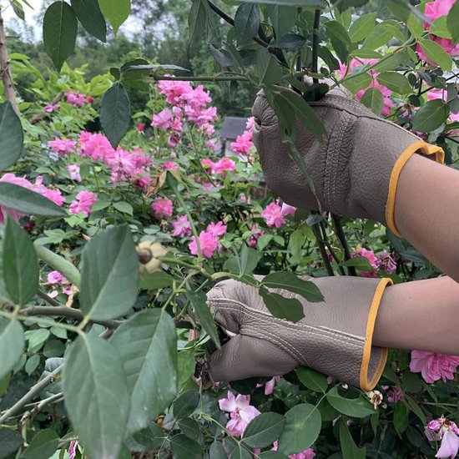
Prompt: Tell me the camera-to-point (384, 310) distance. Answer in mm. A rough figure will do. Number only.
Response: 656

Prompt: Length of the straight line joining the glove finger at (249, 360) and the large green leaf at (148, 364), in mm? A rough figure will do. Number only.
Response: 274

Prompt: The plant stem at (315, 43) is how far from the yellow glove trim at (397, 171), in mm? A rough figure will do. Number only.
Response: 134

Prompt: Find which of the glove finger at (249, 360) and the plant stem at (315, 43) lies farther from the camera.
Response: glove finger

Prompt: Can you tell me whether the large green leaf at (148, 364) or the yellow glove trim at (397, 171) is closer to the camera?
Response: large green leaf

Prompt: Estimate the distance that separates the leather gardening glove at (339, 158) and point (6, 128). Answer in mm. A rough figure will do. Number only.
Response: 332

